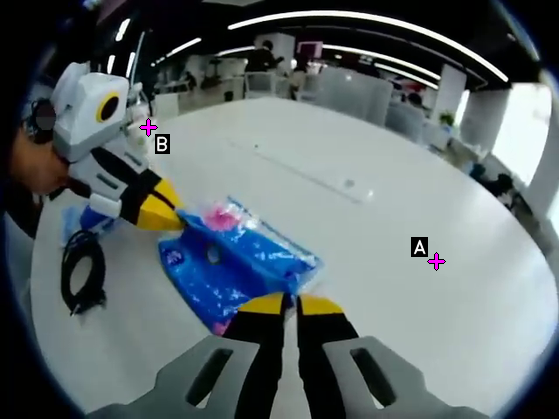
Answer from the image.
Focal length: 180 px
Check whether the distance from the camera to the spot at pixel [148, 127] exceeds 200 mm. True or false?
True

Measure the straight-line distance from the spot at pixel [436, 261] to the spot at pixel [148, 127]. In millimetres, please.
My estimate is 549 mm.

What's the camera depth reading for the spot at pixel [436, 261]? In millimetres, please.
Maybe 181 mm.

